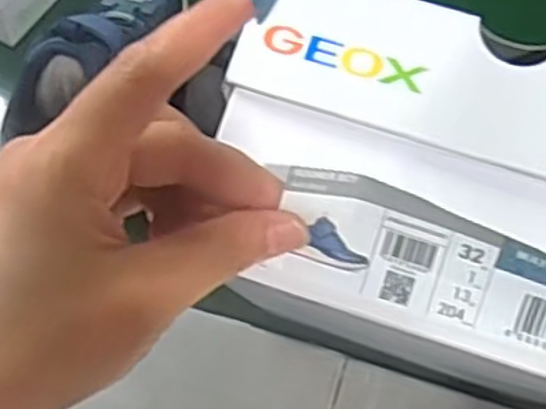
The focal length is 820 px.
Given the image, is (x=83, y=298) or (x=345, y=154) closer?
(x=83, y=298)

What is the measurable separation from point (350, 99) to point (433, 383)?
27.3 cm

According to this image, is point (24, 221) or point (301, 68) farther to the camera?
point (301, 68)

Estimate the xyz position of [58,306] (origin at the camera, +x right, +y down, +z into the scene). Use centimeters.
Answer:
(-6.0, 2.8, 23.0)

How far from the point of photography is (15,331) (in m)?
0.229

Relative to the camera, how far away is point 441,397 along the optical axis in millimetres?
504

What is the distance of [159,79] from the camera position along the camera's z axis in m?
0.239

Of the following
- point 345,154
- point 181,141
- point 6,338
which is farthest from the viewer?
point 345,154

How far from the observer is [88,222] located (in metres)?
0.236

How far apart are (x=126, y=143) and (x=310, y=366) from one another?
30.4 cm

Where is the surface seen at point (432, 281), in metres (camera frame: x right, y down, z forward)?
(0.053, 0.025, 0.274)

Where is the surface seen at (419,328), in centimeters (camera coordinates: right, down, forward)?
(4.9, 4.1, 27.6)

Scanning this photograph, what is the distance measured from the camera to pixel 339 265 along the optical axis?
27.8 centimetres

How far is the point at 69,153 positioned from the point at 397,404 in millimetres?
330

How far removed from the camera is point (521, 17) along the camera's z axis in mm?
652

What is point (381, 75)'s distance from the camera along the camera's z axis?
28.7cm

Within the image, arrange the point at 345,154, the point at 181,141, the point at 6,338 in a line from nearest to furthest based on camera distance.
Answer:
the point at 6,338, the point at 181,141, the point at 345,154

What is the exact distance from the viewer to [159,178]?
26.4 centimetres

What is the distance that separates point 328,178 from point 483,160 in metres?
0.058

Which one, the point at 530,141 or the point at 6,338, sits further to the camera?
the point at 530,141

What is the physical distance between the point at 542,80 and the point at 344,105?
0.069 meters

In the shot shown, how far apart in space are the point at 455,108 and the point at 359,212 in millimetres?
51

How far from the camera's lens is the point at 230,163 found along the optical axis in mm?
267
